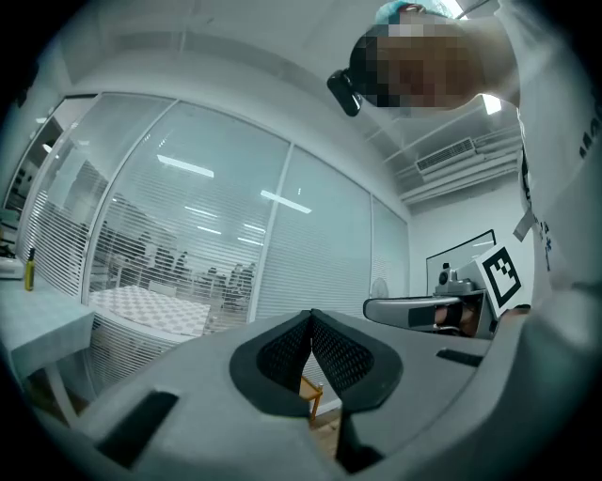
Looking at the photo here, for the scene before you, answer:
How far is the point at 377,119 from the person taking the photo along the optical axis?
142.5cm

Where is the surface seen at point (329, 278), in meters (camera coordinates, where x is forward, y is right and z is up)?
(1.087, 0.195, -0.294)

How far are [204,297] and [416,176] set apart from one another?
3185mm

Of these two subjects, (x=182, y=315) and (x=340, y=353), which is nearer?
(x=340, y=353)

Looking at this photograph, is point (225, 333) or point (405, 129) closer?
point (225, 333)

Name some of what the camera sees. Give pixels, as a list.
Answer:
- wooden table [313, 395]

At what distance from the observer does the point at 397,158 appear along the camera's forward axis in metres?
1.953

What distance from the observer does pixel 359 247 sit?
1326mm

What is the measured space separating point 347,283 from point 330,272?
215 millimetres

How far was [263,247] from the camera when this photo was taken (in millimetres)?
854

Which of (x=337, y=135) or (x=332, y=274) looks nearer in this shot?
(x=332, y=274)

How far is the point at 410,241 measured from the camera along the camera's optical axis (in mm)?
2051

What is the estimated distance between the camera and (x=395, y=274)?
5.360 feet

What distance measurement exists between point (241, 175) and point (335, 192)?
0.827 m

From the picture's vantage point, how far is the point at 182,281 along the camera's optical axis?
0.599m

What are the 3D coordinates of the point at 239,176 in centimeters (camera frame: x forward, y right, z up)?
(83.9, -43.2, 43.1)

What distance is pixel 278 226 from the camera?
3.075 feet

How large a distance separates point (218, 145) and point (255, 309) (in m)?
1.104
